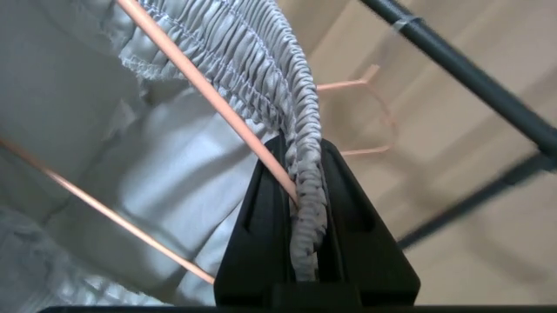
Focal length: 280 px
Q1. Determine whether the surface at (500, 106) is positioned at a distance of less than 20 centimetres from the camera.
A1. no

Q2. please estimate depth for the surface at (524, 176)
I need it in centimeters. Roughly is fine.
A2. 29

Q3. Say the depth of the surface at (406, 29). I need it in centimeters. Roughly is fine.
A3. 29

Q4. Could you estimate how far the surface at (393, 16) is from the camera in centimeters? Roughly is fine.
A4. 29

